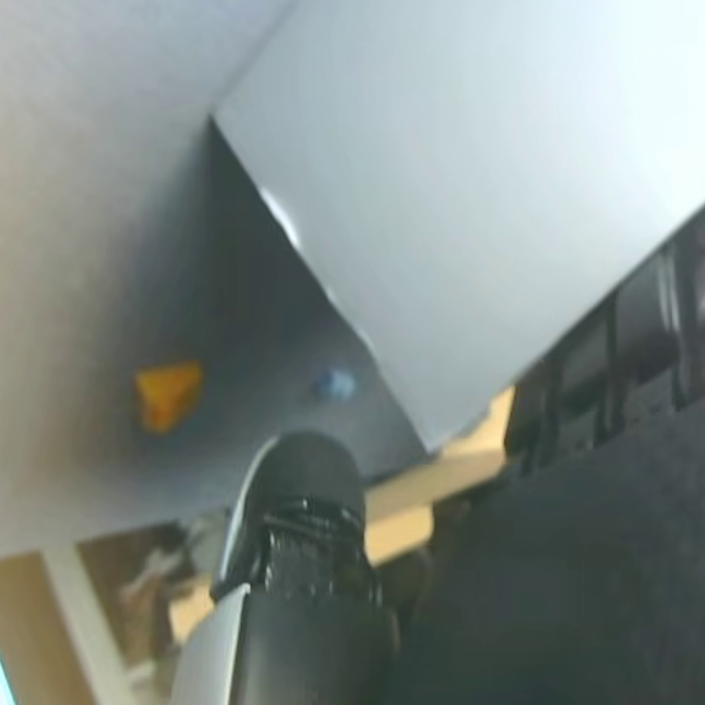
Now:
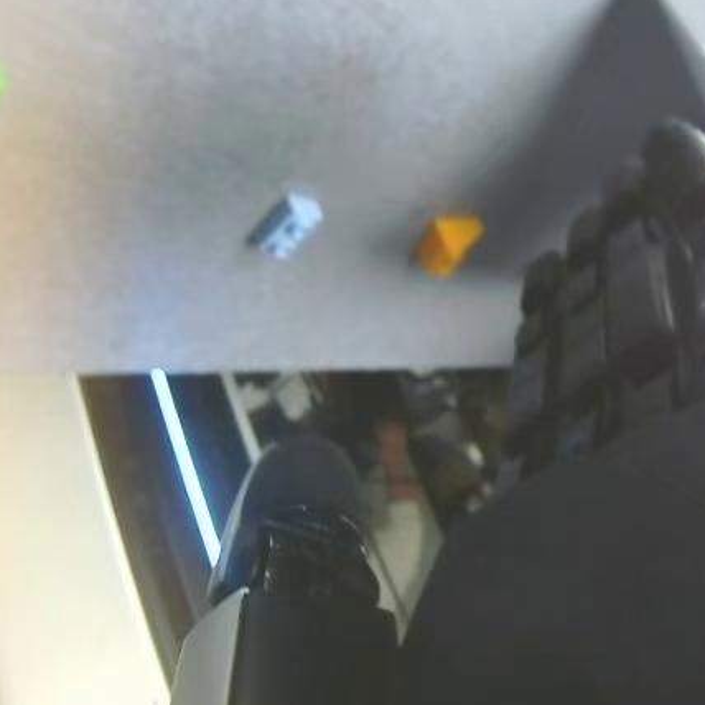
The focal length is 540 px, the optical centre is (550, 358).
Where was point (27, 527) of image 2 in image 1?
out of view
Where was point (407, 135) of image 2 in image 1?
[28, 311]
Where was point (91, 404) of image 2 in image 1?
out of view
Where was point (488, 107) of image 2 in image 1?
[121, 268]
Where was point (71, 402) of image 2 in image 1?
out of view
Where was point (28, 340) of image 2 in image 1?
out of view
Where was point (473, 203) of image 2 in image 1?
[177, 351]
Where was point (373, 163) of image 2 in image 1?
[2, 343]
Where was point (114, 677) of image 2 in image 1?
out of view
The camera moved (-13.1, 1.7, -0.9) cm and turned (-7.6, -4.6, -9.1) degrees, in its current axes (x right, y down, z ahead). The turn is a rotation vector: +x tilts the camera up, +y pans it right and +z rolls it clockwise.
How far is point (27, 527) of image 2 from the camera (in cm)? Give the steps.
In image 1: out of view, so can't triangulate
Depth ≈ 42.1 cm
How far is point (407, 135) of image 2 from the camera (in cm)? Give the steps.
In image 1: (28, 311)
Lens distortion: too large to triangulate
Depth ≈ 24.5 cm
